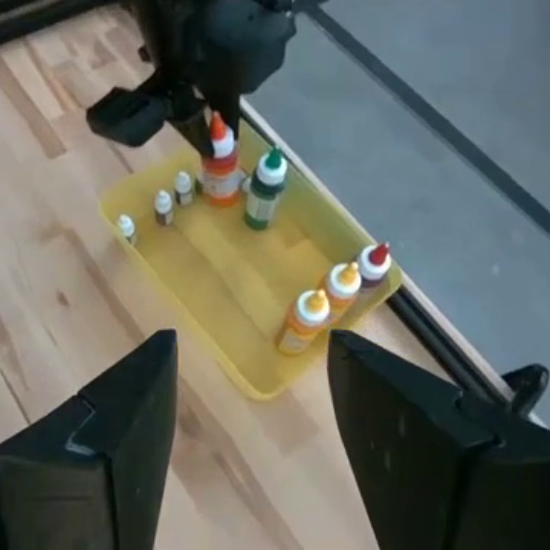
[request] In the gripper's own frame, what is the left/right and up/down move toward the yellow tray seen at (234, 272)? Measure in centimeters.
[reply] Right 1.0 centimeters, down 13.3 centimeters
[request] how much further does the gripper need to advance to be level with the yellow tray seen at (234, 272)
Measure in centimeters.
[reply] Approx. 39.9 centimeters
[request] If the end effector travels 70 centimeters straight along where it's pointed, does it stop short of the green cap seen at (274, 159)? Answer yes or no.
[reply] No
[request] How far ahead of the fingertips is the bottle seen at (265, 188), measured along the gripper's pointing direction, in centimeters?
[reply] Approx. 38.8 centimeters
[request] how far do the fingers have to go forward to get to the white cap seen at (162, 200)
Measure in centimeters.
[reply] Approx. 41.4 centimeters
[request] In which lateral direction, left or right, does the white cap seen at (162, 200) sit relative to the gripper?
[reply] Left
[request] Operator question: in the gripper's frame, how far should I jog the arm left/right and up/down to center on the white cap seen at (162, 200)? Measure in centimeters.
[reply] Left 6.5 centimeters, down 5.9 centimeters
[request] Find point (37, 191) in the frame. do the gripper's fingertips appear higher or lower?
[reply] Lower
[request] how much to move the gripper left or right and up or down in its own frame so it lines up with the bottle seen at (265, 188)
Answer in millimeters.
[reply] Right 38 millimeters, down 40 millimeters
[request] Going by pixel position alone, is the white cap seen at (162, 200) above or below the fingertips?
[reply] Above
